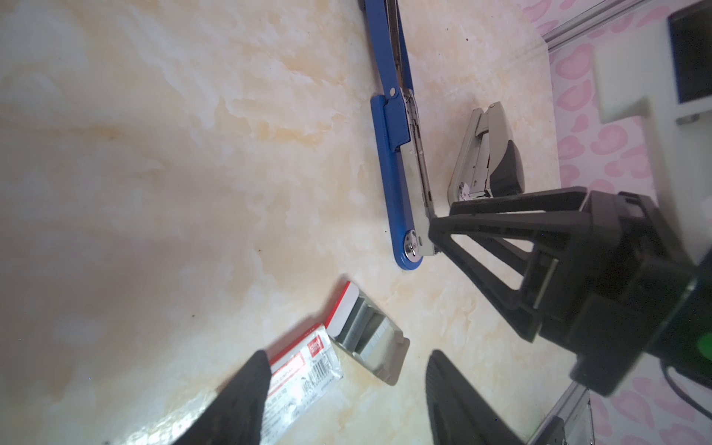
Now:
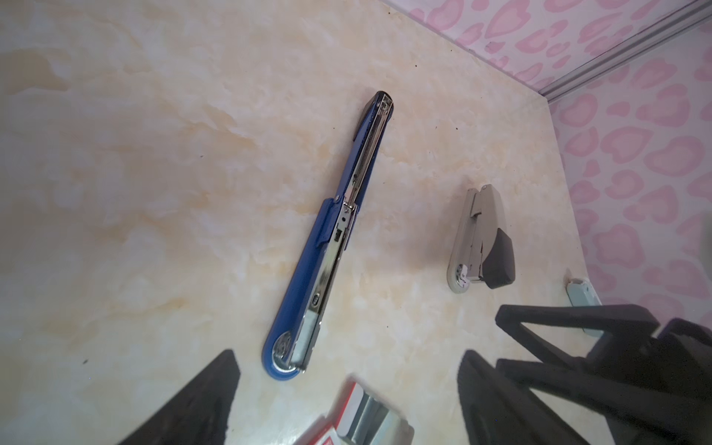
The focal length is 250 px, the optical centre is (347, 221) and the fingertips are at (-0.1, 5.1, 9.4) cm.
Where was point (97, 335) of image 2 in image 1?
out of view
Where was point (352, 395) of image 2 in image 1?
[345, 296]
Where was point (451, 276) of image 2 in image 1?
[452, 193]
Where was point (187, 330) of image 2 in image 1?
[125, 174]
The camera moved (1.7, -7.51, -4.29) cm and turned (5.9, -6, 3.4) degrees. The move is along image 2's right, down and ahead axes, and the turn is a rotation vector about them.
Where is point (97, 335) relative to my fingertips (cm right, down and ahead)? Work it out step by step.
In image 1: out of view, so can't triangulate
Depth by eye ≈ 15.5 cm
Right of the camera ≈ -15.5 cm
Down from the camera ≈ 6.6 cm
Offset = (right, down, depth) - fingertips = (-15.5, 6.6, 15.5) - (-0.1, 5.1, 9.4) = (-15.4, 1.5, 6.1) cm
Would closing now pinch that exact spot? no
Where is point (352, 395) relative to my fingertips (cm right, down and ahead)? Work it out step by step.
In image 1: (345, 296)
Lens distortion: small, but non-square pixels can throw off triangulation
Depth by eye ≈ 22.1 cm
Right of the camera ≈ 0.5 cm
Down from the camera ≈ 14.4 cm
Offset = (right, down, depth) - fingertips = (0.5, 14.4, 22.1) - (-0.1, 5.1, 9.4) = (0.6, 9.3, 12.7) cm
Would closing now pinch that exact spot? no
